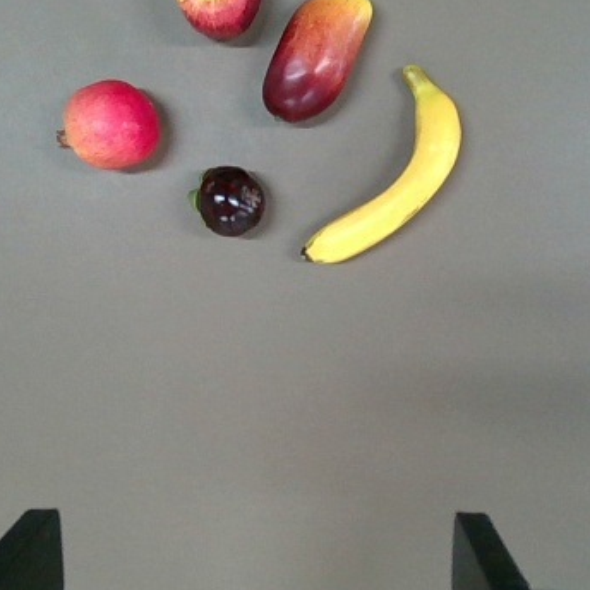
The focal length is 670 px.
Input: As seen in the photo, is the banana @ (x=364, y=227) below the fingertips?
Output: no
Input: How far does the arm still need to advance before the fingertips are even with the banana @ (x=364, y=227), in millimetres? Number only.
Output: 419
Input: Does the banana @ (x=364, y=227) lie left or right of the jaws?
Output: right
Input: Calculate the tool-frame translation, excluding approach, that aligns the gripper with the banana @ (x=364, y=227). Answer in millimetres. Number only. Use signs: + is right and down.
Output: [66, -85]
